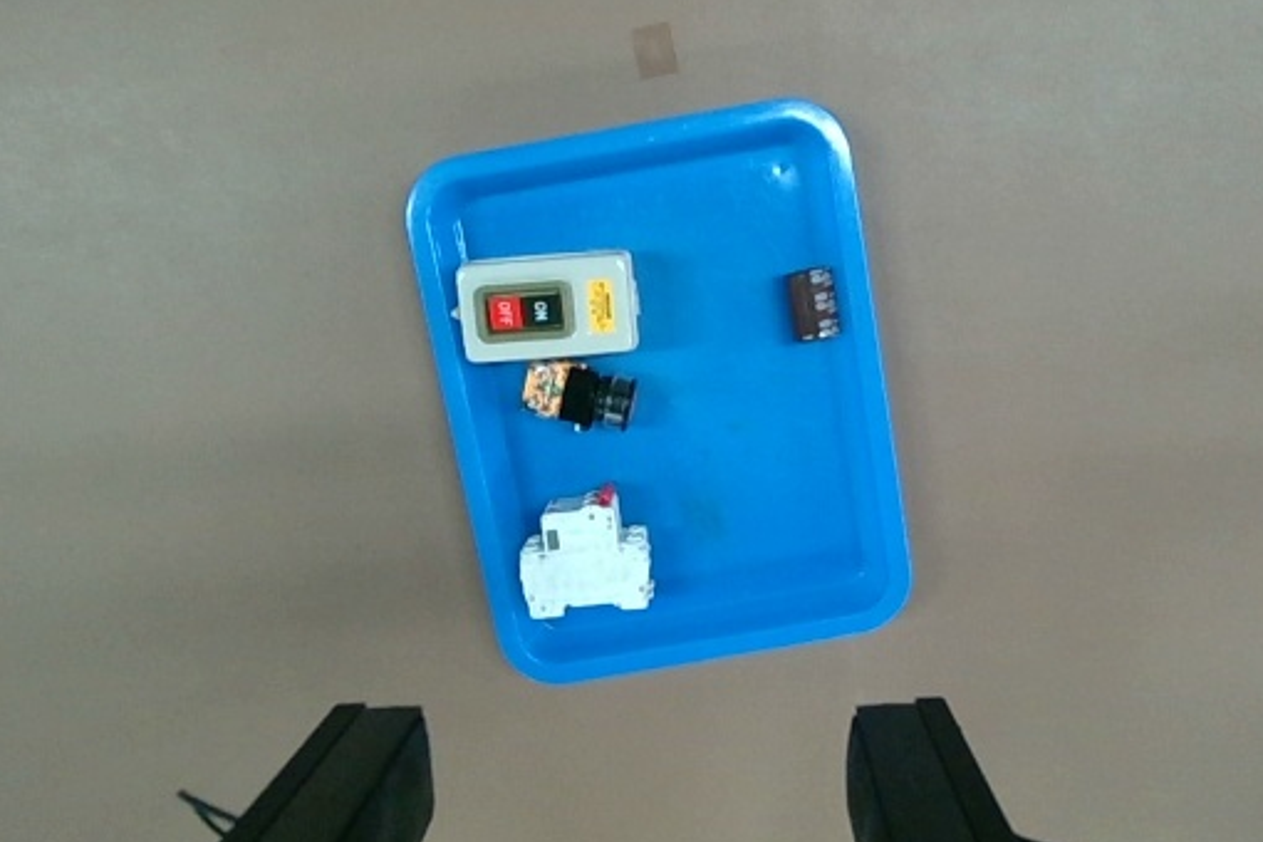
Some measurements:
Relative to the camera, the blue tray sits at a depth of 61.9 centimeters.
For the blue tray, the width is 26.5 centimeters.
